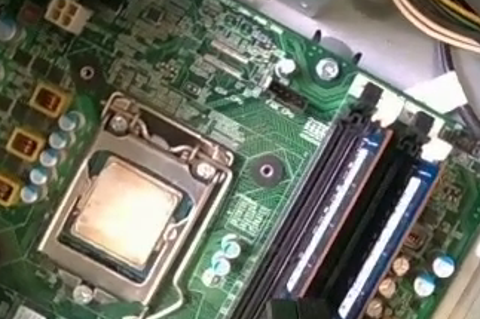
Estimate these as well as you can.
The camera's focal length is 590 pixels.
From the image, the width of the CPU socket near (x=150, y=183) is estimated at 5.1 centimetres.
